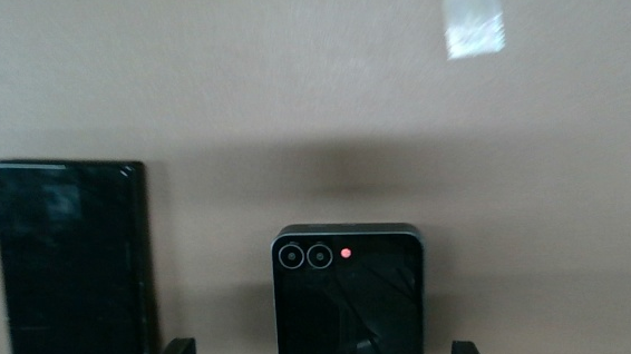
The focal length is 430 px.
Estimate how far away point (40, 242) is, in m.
0.21
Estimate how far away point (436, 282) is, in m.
0.21
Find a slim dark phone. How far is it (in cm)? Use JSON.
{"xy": [73, 218], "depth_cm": 20.5}
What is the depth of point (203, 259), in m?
0.21
